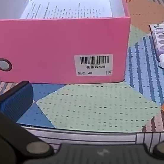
more remote of the point at <129, 44> and the point at <99, 20> ... the point at <129, 44>
deeper object, the point at <133, 11> vs the pink box near <52, 41> ... the point at <133, 11>
larger camera distance the point at <20, 20> or the point at <160, 70> ... the point at <160, 70>
range to the point at <109, 129> ... 265 mm
camera range to the point at <101, 43> ... 265 mm
